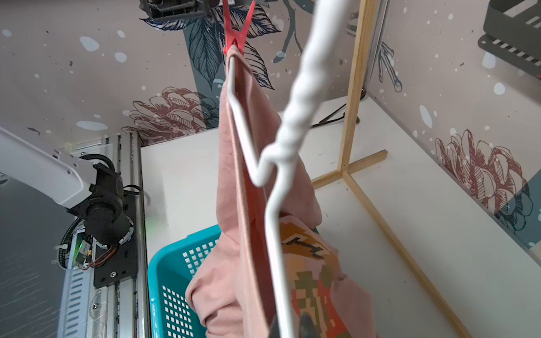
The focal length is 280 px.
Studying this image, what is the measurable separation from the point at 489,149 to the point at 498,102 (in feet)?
0.32

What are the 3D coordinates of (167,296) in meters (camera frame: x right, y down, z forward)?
(-0.153, 0.180, 0.428)

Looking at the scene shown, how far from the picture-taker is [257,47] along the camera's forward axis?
0.77 m

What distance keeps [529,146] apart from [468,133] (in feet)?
0.43

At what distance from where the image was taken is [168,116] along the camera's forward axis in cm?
81.3

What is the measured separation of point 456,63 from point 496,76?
0.329 ft

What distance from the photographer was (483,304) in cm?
46.7

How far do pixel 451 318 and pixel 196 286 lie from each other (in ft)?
1.39

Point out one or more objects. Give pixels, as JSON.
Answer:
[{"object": "clothespin", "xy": [236, 33]}]

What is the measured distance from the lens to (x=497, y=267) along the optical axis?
1.664ft

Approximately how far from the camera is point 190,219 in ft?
2.01

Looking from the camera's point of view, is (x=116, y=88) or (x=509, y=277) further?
(x=116, y=88)

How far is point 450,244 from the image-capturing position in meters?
0.54

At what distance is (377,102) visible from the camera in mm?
919

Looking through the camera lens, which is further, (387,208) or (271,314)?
(387,208)

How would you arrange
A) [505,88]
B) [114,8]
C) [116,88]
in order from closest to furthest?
[505,88]
[114,8]
[116,88]

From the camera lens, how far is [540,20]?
395 mm

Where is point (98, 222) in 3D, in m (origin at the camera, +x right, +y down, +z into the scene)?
(-0.296, 0.087, 0.500)
